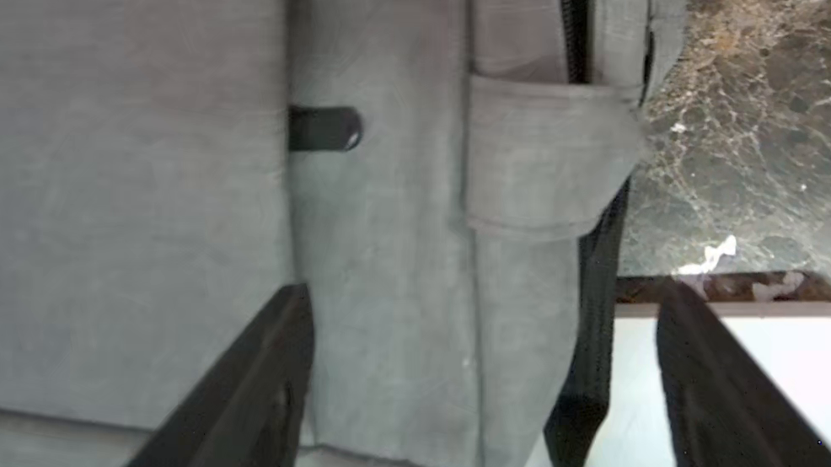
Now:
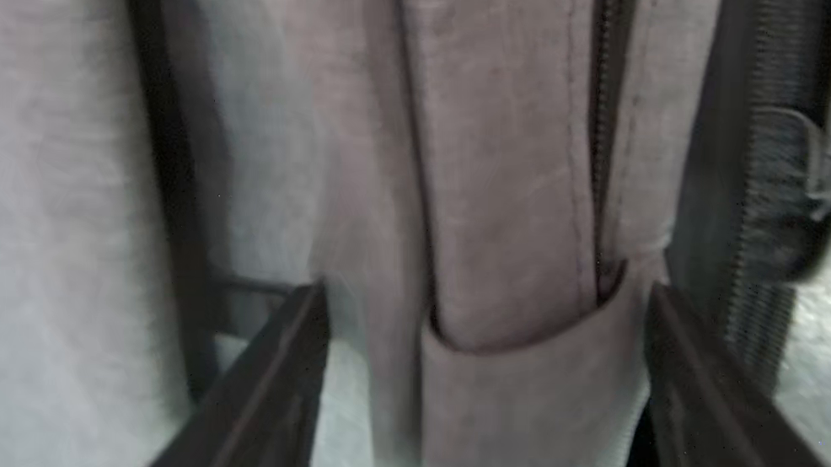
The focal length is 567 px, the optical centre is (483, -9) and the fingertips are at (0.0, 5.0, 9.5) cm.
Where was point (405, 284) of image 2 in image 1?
[458, 46]
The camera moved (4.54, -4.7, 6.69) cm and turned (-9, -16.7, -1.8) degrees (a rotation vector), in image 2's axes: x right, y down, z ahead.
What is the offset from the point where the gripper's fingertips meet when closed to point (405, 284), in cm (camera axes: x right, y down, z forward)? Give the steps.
Match in image 1: (458, 46)
Lens distortion: small
Corrected for the turn = (458, 46) rotated by (9, 16.7, 1.8) degrees = (626, -42)
Disparity in y = -42 − 284 = -326 px
Pixels from centre = -42 − (-9) = -33 px
Depth = (focal length × move down − pixels from centre × move ahead) ÷ disparity = (567 × (-4.7) − (-33) × 6.69) ÷ (-326) = (-2664.9 − (-220.77)) ÷ (-326) = -2444.13 ÷ (-326) = 7.5 cm
Right of the camera ≈ -1.0 cm
Down from the camera ≈ 3.6 cm
From the fingertips = (right, down, depth) − fingertips = (-1.0, 3.6, 7.5) − (0.0, 5.0, 9.5) = (-1.0, -1.4, -2.0) cm
Between the fingers? no
